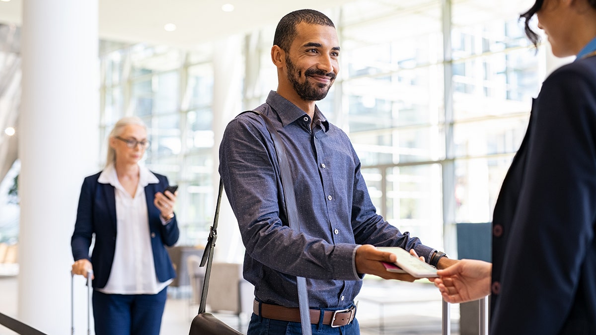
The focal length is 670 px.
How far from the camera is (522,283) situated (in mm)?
1185

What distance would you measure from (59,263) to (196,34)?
8276mm

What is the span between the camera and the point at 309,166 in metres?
2.12

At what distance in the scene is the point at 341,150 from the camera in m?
2.31

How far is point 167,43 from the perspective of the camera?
565 inches

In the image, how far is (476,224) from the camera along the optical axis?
889 cm

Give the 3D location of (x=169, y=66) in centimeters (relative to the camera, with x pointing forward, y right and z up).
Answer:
(1817, -348, 274)

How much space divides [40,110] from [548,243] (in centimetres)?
572

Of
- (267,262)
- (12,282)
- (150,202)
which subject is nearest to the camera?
(267,262)

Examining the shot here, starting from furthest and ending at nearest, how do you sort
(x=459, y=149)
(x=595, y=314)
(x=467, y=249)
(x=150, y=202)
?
(x=459, y=149), (x=467, y=249), (x=150, y=202), (x=595, y=314)

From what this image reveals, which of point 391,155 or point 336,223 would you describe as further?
point 391,155

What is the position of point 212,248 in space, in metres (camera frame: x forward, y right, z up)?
(2.18, -0.28, -0.26)

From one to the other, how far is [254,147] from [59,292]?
15.8ft

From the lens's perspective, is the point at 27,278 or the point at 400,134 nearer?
the point at 27,278

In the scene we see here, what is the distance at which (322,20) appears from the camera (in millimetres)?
2193

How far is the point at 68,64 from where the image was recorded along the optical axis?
6.23m

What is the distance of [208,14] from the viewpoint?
12188 millimetres

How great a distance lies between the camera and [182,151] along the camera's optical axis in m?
17.5

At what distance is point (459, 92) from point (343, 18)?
3211 mm

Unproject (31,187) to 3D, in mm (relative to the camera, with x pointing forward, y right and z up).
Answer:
(6141, -2438, -186)

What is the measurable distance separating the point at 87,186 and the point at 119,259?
490mm

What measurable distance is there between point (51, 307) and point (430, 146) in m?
7.98

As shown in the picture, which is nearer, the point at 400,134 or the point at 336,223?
the point at 336,223
